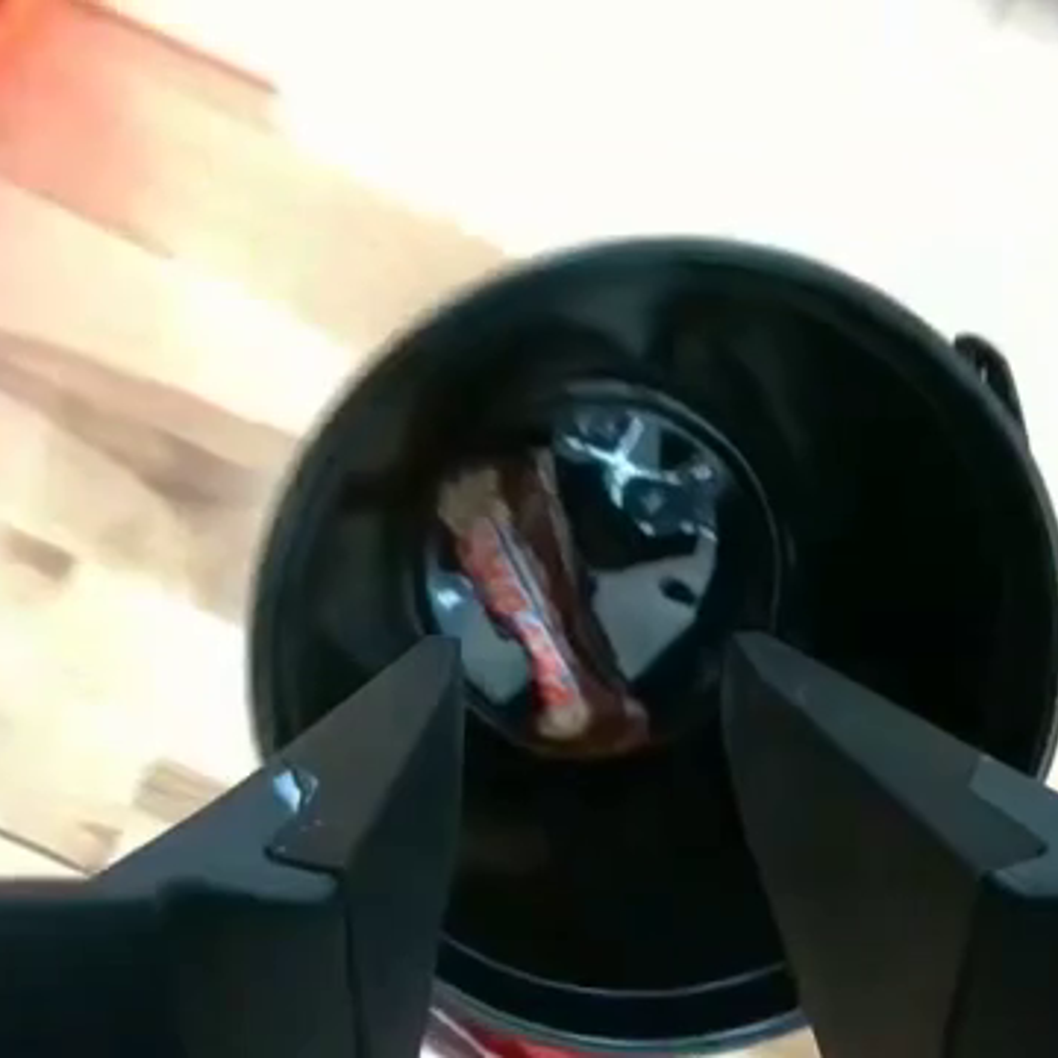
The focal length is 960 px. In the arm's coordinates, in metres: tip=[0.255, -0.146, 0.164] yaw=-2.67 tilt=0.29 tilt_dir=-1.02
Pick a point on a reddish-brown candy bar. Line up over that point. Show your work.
Reddish-brown candy bar: at (539, 612)
Going straight down, the gripper lands at: (583, 555)
Offset right in the image ~ -0.012 m
Offset up in the image ~ -0.015 m
Image right, in the arm's axes = (cos(yaw), sin(yaw)) = (cos(-2.67), sin(-2.67)) = (-0.891, -0.454)
Image up, in the arm's axes = (-sin(yaw), cos(yaw)) = (0.454, -0.891)
Move = offset right * image right + offset up * image up = -0.012 * (-0.891, -0.454) + (-0.015) * (0.454, -0.891) = (0.004, 0.019) m
New position = tip + move = (0.255, -0.146) + (0.004, 0.019) = (0.259, -0.127) m
Distance to move = sqrt(0.004**2 + 0.019**2) = 0.019 m
Lined up to begin with (within 0.02 m)? 0.019 < 0.02, so yes
